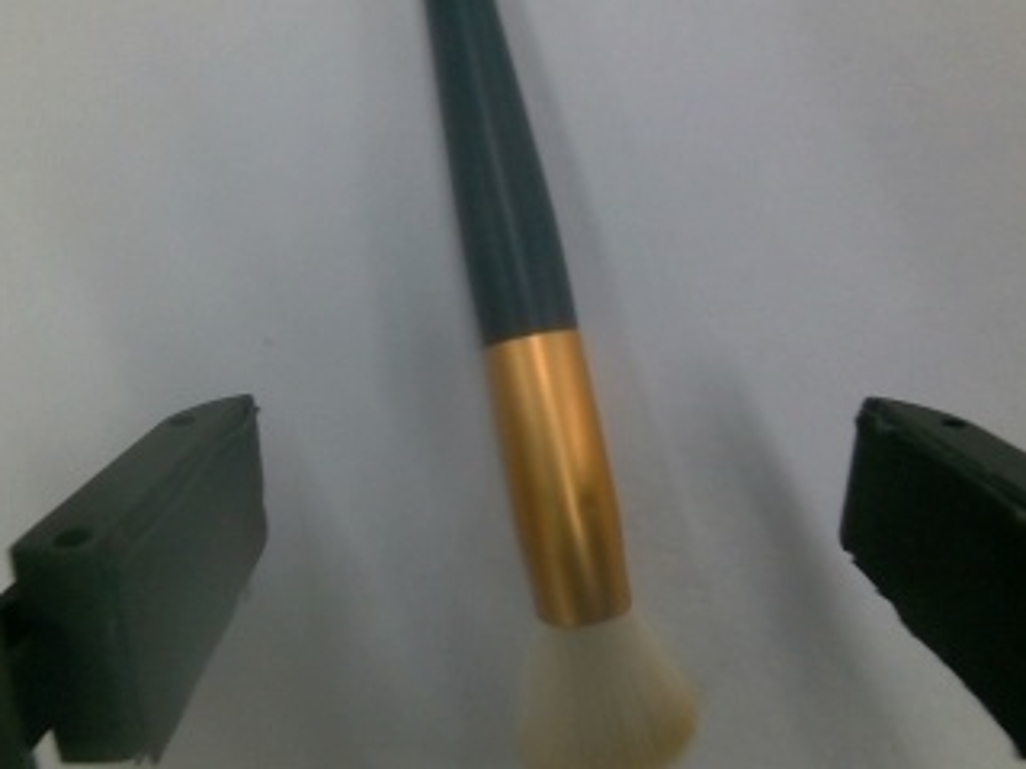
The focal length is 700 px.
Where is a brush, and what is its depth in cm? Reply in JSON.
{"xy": [610, 709], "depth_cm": 10.6}
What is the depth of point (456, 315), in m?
0.129
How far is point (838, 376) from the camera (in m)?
0.126
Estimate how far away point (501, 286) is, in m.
0.115
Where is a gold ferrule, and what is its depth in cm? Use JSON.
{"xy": [562, 498], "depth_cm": 11.1}
